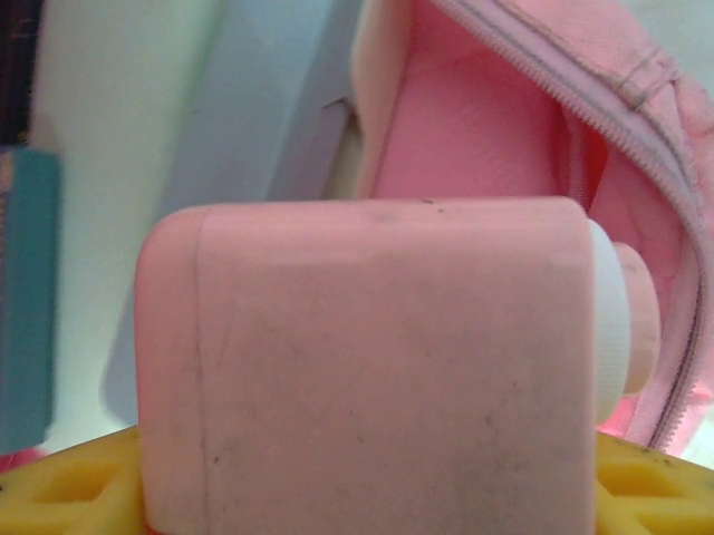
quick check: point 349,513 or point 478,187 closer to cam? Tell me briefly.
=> Of the two, point 349,513 and point 478,187, the one nearest the camera is point 349,513.
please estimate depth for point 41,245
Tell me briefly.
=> Measured from the camera, point 41,245 is 0.12 m away.
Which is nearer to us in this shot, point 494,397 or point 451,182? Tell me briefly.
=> Depth-wise, of point 494,397 and point 451,182, the nearer is point 494,397.
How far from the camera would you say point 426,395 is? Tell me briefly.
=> Relative to the camera, point 426,395 sits at a depth of 0.05 m.
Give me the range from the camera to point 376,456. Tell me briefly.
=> Along the camera's viewing axis, point 376,456 is 0.06 m out.
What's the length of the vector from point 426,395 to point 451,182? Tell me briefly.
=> The direct distance between point 426,395 and point 451,182 works out to 0.11 m.
